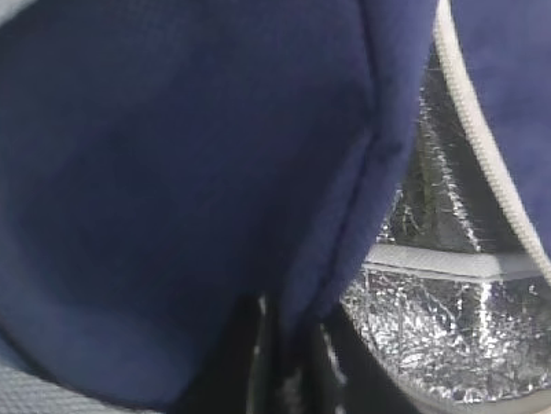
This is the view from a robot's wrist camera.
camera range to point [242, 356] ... 96 mm
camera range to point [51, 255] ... 128 mm
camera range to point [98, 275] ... 129 mm
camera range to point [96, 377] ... 133 mm
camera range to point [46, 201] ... 126 mm
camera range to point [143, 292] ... 130 mm
